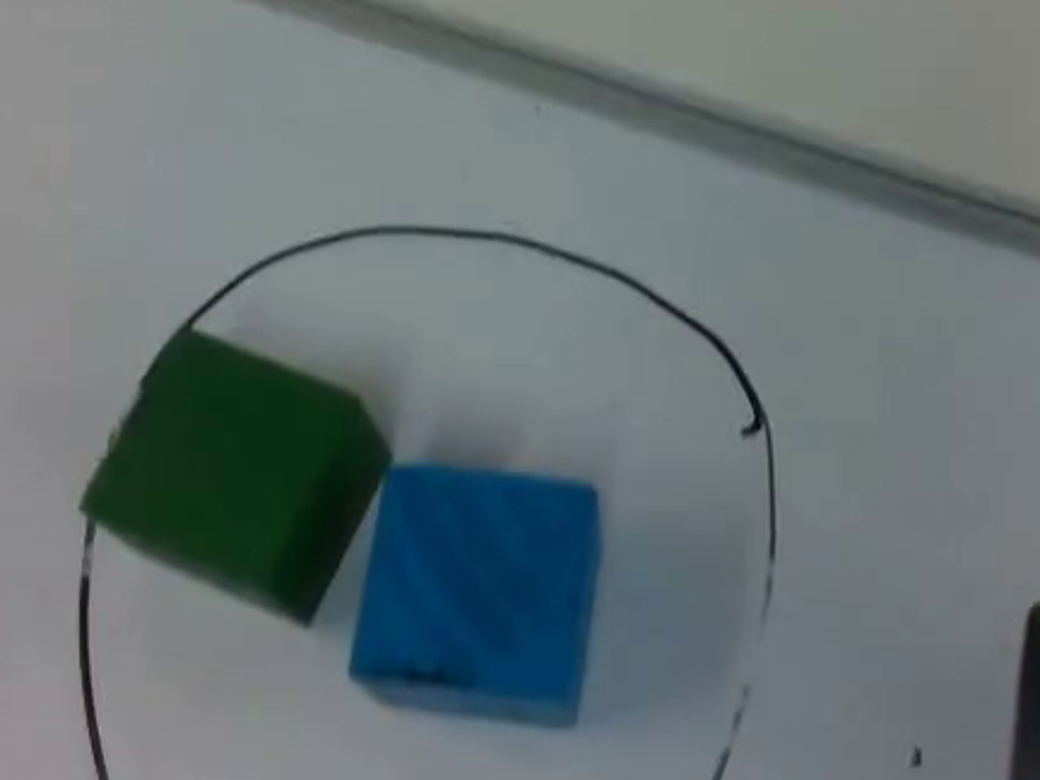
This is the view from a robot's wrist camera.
(1) If the camera swivels sideways, in which direction, right or left, does the green cube at [241, 470] get centred before it is lost?
Solution: Left
(2) To widen the gap between the green cube at [241, 470] and the blue cube at [482, 574] by moving only the blue cube at [482, 574], should it be shoved right or left in the image?
Solution: Right
